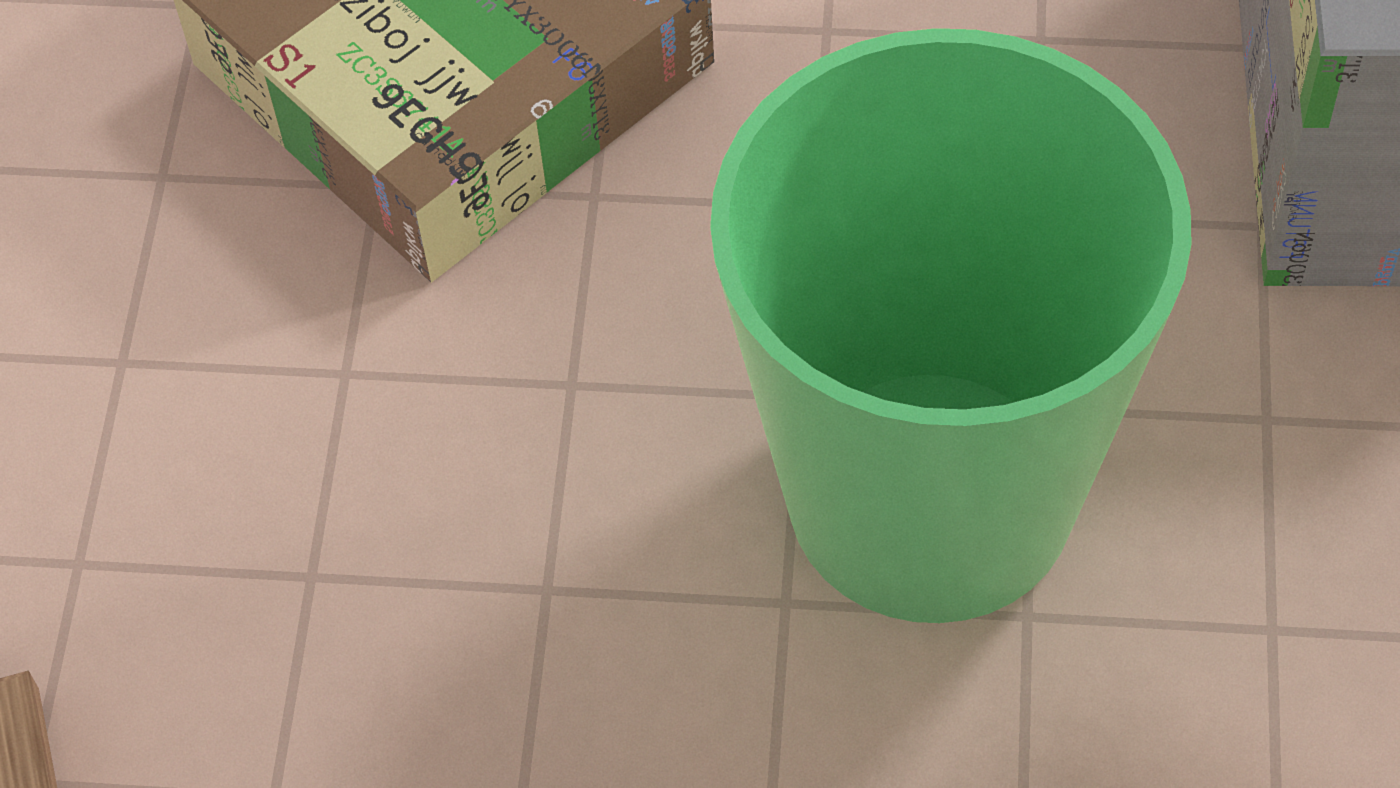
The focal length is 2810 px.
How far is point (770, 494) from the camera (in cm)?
54.9
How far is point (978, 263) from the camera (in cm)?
52.8
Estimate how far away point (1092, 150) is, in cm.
48.8
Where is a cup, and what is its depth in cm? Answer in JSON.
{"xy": [945, 294], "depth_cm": 53.7}
